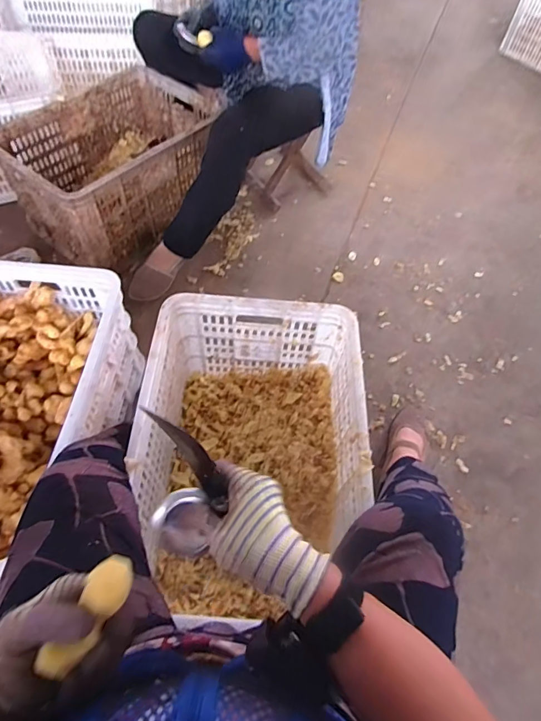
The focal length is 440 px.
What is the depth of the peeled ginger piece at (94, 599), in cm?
33.3
